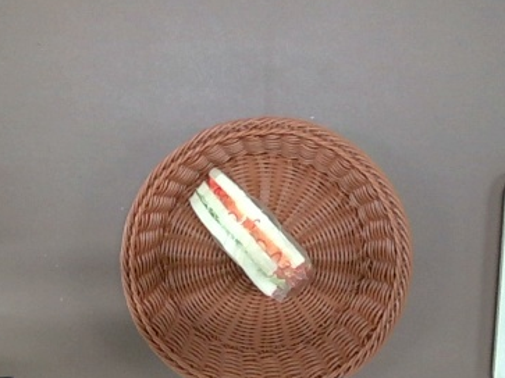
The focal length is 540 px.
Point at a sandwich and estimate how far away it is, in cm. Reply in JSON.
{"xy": [249, 234], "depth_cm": 49.5}
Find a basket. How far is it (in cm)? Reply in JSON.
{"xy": [175, 318], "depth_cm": 58.7}
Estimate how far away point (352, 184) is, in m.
0.556
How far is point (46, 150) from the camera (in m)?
0.591
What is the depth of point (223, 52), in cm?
57.5
